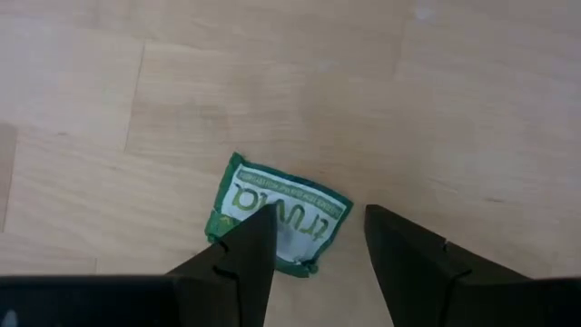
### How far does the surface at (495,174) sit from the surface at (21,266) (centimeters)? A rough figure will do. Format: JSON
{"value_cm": 20}

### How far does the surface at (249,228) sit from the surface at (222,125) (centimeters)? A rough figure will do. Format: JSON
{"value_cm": 5}

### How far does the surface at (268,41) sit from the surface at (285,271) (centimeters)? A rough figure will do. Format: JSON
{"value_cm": 9}

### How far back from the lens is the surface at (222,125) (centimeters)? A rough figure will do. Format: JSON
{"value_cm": 11}

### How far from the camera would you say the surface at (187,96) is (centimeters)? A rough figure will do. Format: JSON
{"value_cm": 12}

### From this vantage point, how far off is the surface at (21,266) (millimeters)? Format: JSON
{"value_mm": 127}

